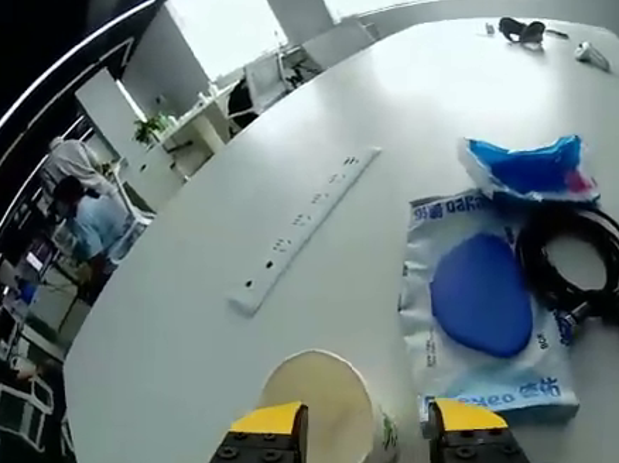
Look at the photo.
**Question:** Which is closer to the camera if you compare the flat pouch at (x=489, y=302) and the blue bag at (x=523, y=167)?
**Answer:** The flat pouch is nearer.

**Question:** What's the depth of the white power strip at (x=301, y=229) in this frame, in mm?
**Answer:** Estimated at 372 mm.

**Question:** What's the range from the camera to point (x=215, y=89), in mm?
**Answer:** About 3036 mm.

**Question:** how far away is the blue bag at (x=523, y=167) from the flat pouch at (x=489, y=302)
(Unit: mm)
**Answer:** My estimate is 142 mm.

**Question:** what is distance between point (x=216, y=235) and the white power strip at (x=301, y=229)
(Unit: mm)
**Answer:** I'd say 183 mm.

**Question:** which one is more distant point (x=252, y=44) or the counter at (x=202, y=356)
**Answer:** That would be point (x=252, y=44).

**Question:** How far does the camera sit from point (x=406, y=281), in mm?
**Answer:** About 231 mm from the camera.

